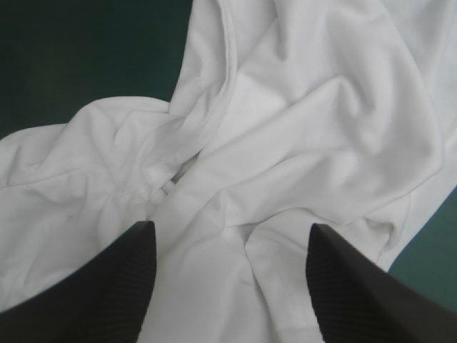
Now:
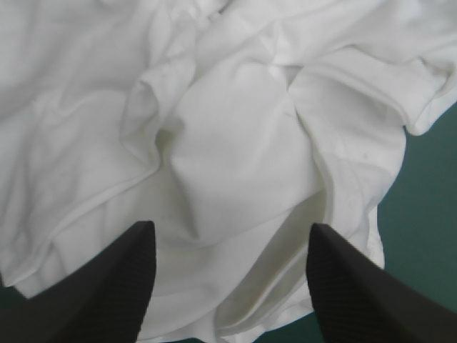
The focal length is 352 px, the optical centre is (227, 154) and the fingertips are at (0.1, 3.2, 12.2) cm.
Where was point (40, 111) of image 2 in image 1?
[8, 287]
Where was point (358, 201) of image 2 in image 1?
out of view
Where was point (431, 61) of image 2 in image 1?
[374, 219]
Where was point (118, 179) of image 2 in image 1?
out of view
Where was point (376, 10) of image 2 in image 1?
[312, 172]
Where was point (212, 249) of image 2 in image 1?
out of view
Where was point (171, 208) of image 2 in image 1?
out of view
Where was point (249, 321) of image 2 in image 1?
out of view
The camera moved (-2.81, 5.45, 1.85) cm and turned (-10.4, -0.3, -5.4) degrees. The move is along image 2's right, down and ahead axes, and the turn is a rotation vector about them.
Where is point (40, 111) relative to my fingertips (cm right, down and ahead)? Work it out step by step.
Same point in image 1: (8, 287)
Lens distortion: small
Corrected for the turn = (8, 287) rotated by (10.4, 0.3, 5.4) degrees = (12, 198)
Disparity in y = 198 - 111 = 87 px
Pixels from centre = 198 - 154 = 44 px
Depth = (focal length × move down - pixels from centre × move ahead) / disparity = (352 × 5.45 - 44 × 1.85) / 87 = (1918.4 - 81.4) / 87 = 1837 / 87 = 21.1 cm
Right of the camera = (x - centre x) × depth / focal length = (40 - 227) × 21.1 / 352 = -11.2 cm
Down from the camera = (y - centre y) × depth / focal length = (111 - 154) × 21.1 / 352 = -2.6 cm
From the fingertips = (right, down, depth) - fingertips = (-11.2, -2.6, 21.1) - (0.1, 3.2, 12.2) = (-11.3, -5.8, 8.9) cm
If I closed now, would that point be between the fingertips? no
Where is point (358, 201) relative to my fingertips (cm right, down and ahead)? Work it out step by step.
Same point in image 1: out of view, so can't triangulate
Depth ≈ 17.9 cm
Right of the camera = (x - centre x) × depth / focal length = (358 - 227) × 17.9 / 352 = 6.7 cm
Down from the camera = (y - centre y) × depth / focal length = (201 - 154) × 17.9 / 352 = 2.4 cm
From the fingertips = (right, down, depth) - fingertips = (6.7, 2.4, 17.9) - (0.1, 3.2, 12.2) = (6.6, -0.8, 5.7) cm
If I closed now, would that point be between the fingertips? no
